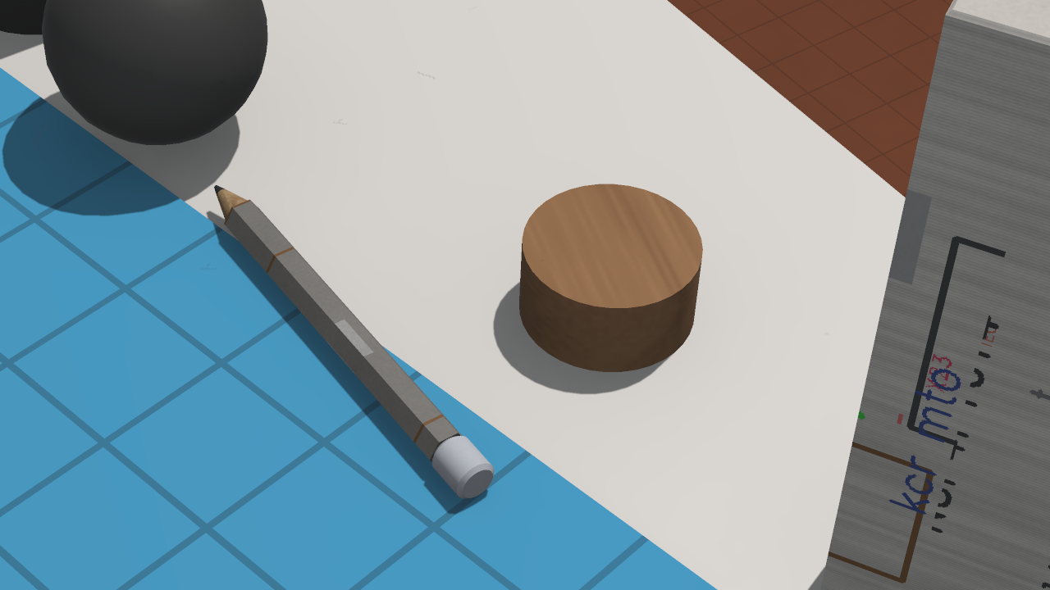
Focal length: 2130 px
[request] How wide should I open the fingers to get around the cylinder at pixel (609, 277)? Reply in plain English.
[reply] The cylinder at pixel (609, 277) has a width of 42mm.
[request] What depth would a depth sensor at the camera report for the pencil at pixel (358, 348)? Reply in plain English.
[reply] The depth of the pencil at pixel (358, 348) is 494mm.
